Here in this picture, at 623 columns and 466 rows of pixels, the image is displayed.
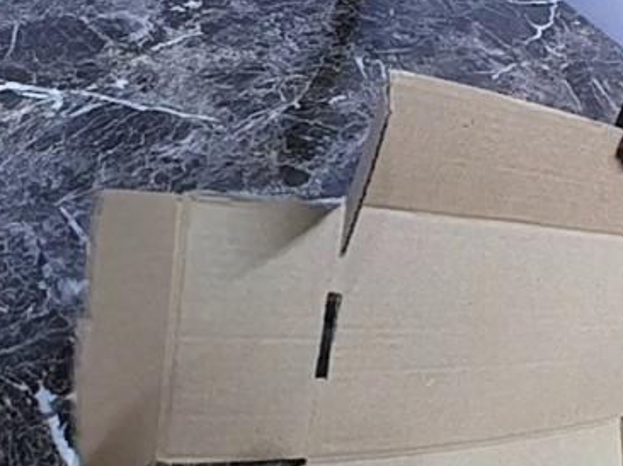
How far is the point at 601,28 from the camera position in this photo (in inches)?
25.99

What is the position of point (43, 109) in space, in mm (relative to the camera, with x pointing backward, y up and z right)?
(-297, 69, -148)

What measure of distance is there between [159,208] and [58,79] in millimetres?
202

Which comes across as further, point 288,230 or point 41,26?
point 41,26

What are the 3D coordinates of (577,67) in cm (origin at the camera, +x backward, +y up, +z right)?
(-51.9, 15.6, 26.5)

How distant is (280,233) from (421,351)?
0.242 feet

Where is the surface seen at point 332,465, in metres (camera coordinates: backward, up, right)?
(-0.211, -0.088, 0.010)

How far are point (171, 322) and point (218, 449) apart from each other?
50 mm

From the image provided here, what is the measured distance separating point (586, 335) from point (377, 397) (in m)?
0.110

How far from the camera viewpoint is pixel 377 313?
20.1 cm

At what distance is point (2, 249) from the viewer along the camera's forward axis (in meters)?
0.240

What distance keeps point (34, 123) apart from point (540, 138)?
0.251 meters

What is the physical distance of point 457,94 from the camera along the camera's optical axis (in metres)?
0.179

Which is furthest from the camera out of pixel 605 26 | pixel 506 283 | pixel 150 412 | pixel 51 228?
pixel 605 26

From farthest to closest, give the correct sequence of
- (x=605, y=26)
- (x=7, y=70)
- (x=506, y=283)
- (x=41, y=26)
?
1. (x=605, y=26)
2. (x=41, y=26)
3. (x=7, y=70)
4. (x=506, y=283)

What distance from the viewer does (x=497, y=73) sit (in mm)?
457

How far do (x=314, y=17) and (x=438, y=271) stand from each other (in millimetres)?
284

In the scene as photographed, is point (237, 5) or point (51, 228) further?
point (237, 5)

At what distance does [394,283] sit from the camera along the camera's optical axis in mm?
202

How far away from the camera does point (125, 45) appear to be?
1.144ft

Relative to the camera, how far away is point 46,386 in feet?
0.693

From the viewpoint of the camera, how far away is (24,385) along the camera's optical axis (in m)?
0.208
